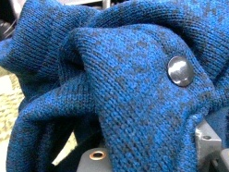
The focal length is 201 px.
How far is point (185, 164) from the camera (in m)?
0.072
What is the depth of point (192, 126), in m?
0.077
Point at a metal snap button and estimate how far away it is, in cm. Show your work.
Location: (180, 70)
Endpoints: (170, 60), (191, 82)
Span in the image = √((191 - 170)² + (82 - 60)²) = 30 px
Actual span ≈ 1.2 cm
Depth = focal length × actual span / span in the image = 201 × 1.2 / 30 = 8.0 cm
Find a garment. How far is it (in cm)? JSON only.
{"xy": [149, 139], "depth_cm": 7.0}
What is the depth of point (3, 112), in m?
0.315
